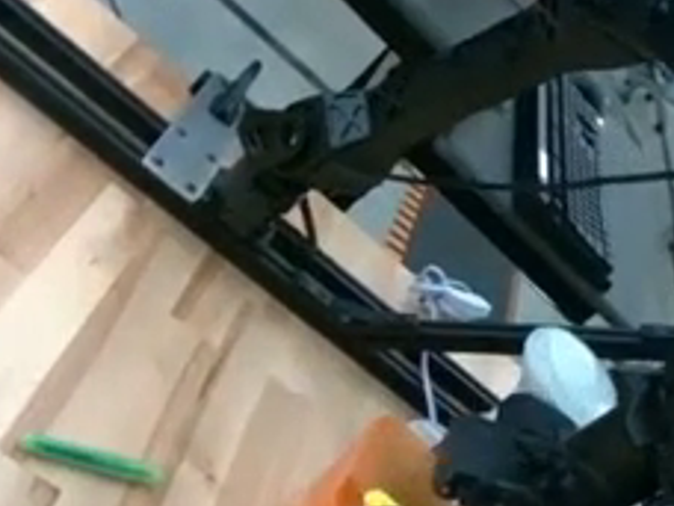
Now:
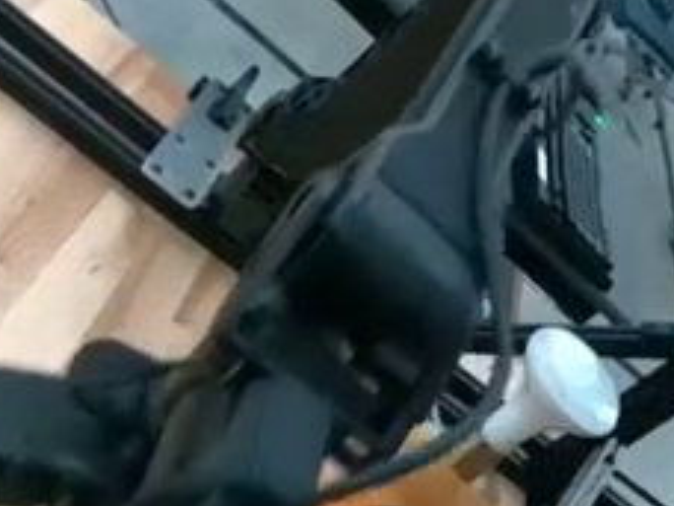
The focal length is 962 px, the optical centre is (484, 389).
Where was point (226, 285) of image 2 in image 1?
[225, 280]
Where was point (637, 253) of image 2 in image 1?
[636, 255]
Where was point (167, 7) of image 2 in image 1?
[169, 0]
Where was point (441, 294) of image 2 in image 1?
moved
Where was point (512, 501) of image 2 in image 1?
hidden
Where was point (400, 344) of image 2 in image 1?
moved
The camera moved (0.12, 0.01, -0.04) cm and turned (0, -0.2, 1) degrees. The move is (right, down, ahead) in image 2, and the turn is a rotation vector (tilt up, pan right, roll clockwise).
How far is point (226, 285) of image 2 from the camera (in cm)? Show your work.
Match in image 1: (225, 280)
Lens distortion: small
Without the rotation = (225, 280) rotated by (0, 0.2, -1) degrees = (227, 285)
Shift in x = 227 - 226 = 1 px, too small to triangulate
Depth ≈ 75.2 cm
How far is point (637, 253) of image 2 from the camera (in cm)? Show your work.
Match in image 1: (636, 255)
Lens distortion: small
Without the rotation = (636, 255) rotated by (0, 0.2, -1) degrees = (637, 252)
Shift in y = 252 - 253 = -1 px, too small to triangulate
Depth ≈ 382.7 cm
